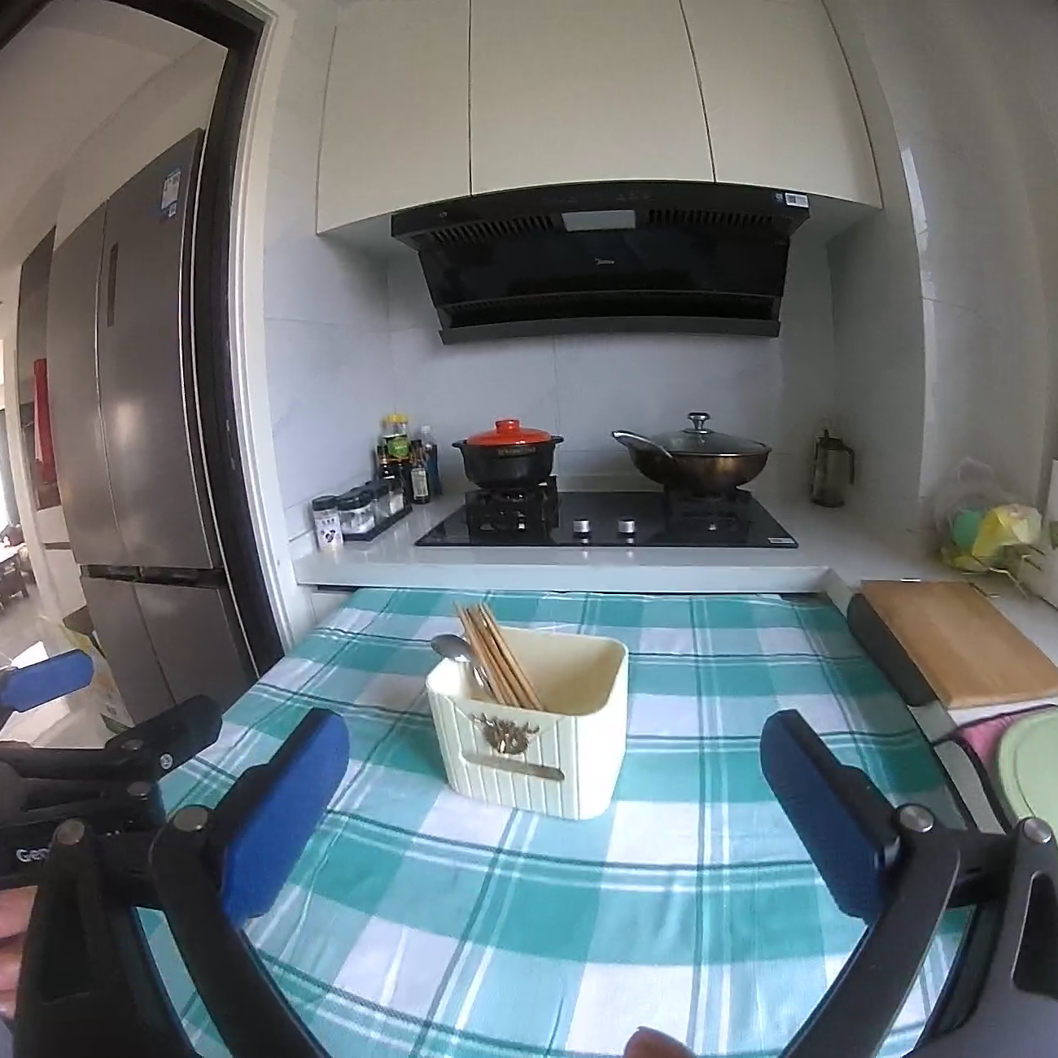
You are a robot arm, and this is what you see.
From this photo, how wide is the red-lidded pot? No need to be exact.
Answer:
around 8 in
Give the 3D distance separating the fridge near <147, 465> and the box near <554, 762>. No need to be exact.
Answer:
around 44 in
